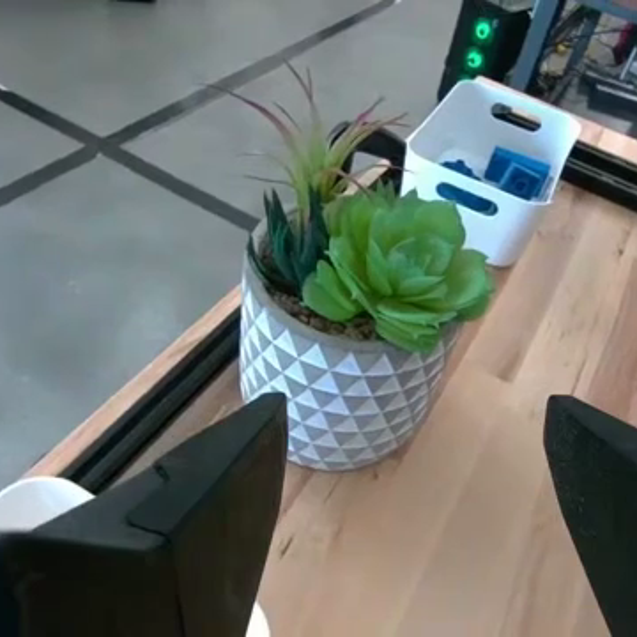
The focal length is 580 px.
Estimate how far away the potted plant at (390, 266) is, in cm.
30.3
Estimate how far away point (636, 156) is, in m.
0.742
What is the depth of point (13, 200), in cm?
178.4
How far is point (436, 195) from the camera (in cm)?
51.4
